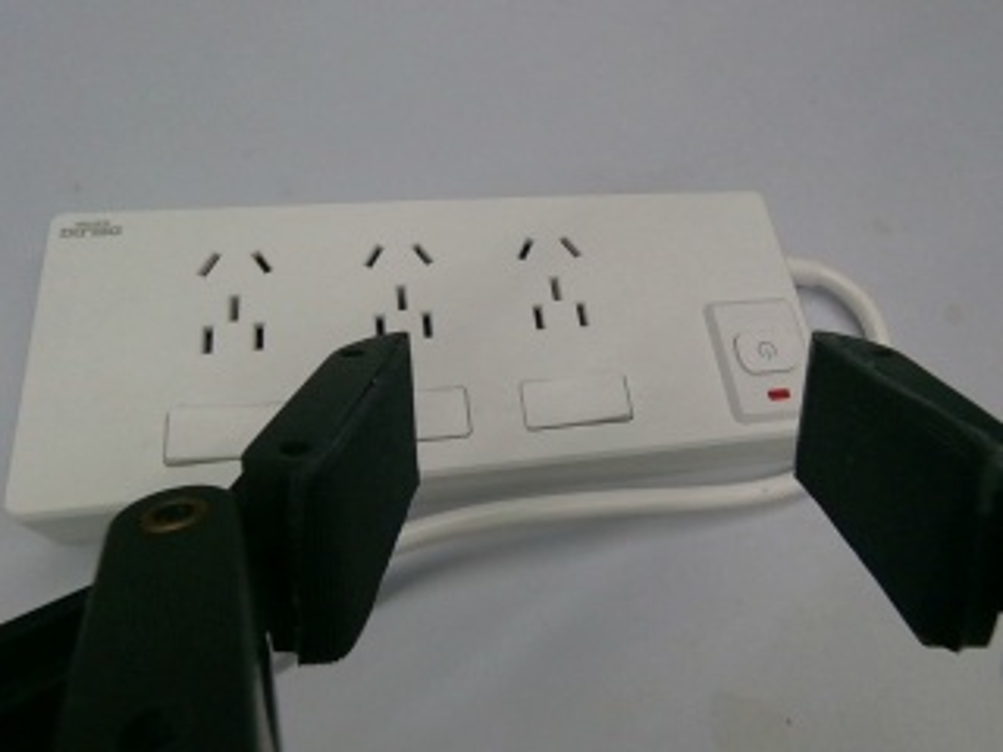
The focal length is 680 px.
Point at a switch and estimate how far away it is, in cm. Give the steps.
Position in the image: (584, 399)
Endpoints: (525, 406), (628, 396)
Size in the image = √((628 - 525)² + (406 - 396)²) = 103 px
Actual size ≈ 2.8 cm
Distance from the camera = focal length · actual size / size in the image = 680 · 2.8 / 103 = 18.5 cm
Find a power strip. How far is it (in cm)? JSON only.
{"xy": [600, 314], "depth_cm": 19.4}
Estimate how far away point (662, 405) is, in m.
0.19
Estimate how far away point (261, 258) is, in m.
0.19
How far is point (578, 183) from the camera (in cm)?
24.4
